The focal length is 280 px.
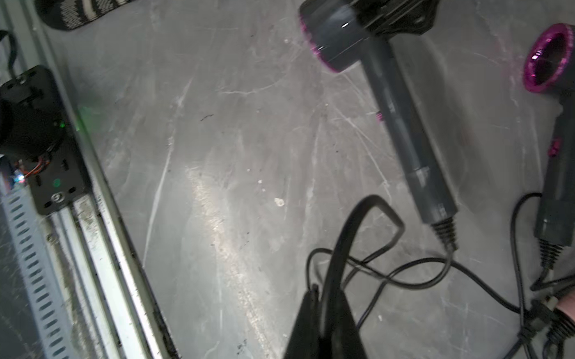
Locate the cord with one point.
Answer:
(355, 222)

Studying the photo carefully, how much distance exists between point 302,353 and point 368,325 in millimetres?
306

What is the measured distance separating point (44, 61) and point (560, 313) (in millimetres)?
749

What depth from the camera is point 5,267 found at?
1.381 feet

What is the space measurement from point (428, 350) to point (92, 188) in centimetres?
47.2

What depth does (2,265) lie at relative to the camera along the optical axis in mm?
422

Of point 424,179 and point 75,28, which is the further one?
point 75,28

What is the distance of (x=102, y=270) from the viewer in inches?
15.72

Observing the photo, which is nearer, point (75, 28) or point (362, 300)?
point (362, 300)

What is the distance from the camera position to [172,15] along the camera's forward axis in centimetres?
42.1

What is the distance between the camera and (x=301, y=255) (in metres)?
0.358

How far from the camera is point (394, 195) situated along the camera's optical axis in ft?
1.128

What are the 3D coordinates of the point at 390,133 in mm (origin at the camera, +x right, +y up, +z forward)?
(92, 39, 233)

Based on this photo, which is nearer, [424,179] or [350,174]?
[424,179]

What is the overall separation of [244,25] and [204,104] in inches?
4.96

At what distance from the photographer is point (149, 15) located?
428mm

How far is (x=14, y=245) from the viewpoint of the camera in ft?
1.384

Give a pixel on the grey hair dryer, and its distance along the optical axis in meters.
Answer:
(331, 37), 0.209 meters

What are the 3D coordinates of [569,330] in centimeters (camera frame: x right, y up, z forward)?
(29.8, -14.9, 27.8)
